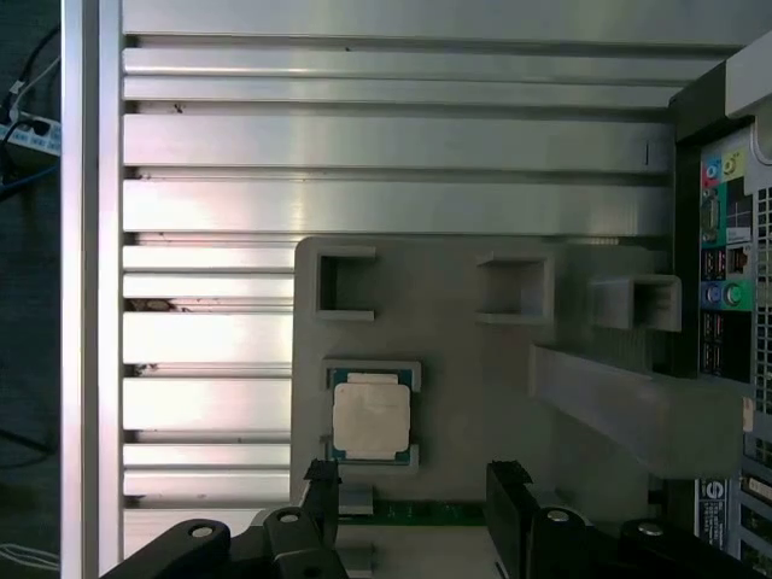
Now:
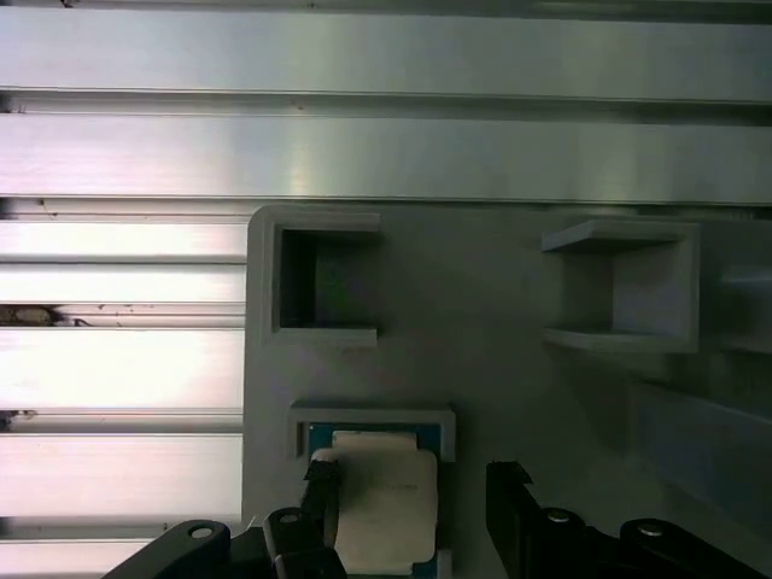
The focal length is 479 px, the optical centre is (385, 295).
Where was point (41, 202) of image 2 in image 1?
[161, 234]
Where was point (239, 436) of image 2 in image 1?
[289, 378]
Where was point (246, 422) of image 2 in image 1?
[294, 369]
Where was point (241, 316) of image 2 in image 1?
[290, 305]
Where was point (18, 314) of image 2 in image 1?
[148, 304]
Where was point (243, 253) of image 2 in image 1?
[291, 266]
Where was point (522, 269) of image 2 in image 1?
[463, 276]
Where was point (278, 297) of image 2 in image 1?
[319, 293]
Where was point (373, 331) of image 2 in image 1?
[371, 312]
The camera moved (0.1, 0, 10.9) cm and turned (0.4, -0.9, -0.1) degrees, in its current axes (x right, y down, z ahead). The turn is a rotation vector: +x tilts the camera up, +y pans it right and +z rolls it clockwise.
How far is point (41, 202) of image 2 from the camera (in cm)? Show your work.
Same point in image 1: (161, 234)
Lens distortion: small
Without the rotation = (161, 234) rotated by (-0.4, 0.9, 0.1) degrees = (170, 237)
Shift in x = 170 − 41 = 129 px
Pixels from centre = 170 − 385 = -215 px
Depth = (focal length × move right − pixels from centre × move ahead) / shift = (479 × 0.1 − (-215) × 10.9) / 129 = (47.9 − (-2343.5)) / 129 = 2391.4 / 129 = 18.5 cm
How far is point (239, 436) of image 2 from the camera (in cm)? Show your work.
Same point in image 1: (289, 378)
Lens distortion: small
Without the rotation = (289, 378) rotated by (-0.4, 0.9, 0.1) degrees = (297, 381)
Shift in x = 297 − 239 = 58 px
Pixels from centre = 297 − 385 = -88 px
Depth = (focal length × move right − pixels from centre × move ahead) / shift = (479 × 0.1 − (-88) × 10.9) / 58 = (47.9 − (-959.2)) / 58 = 1007.1 / 58 = 17.4 cm
